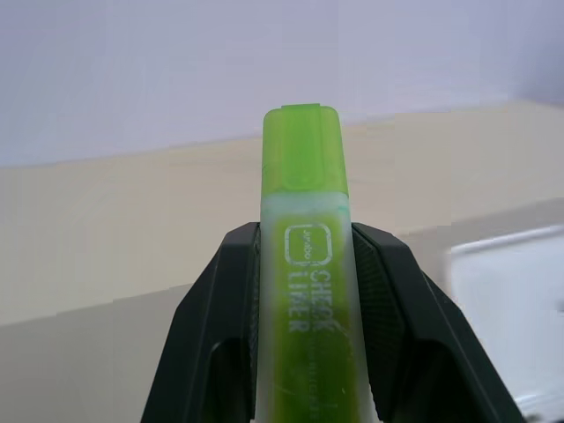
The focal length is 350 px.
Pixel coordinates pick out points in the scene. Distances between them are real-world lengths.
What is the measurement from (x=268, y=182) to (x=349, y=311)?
4.1 cm

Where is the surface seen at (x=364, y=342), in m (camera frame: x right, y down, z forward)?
(0.018, 0.029, 0.076)

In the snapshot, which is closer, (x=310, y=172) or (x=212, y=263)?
(x=212, y=263)

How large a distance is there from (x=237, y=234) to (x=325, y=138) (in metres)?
0.04

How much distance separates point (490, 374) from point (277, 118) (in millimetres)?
82

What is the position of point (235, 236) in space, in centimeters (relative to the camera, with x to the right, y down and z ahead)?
(-1.1, 0.6, 8.6)

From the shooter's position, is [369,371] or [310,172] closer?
[369,371]

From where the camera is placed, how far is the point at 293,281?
80 millimetres

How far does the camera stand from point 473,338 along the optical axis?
2.42 inches

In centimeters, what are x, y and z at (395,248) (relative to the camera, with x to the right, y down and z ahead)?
(2.5, 0.8, 7.6)

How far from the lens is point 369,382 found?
0.07 metres

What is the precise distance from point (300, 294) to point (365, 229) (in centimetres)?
2.5

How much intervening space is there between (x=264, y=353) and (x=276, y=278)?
0.02 metres

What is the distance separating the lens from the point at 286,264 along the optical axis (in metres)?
0.08

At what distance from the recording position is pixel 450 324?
0.06 m

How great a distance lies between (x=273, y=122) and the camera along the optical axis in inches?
4.18

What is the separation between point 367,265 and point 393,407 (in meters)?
0.03

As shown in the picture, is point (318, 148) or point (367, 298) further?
point (318, 148)

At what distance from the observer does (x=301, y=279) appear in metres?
0.08

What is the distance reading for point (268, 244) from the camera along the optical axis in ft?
0.28

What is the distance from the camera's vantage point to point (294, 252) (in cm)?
8.3
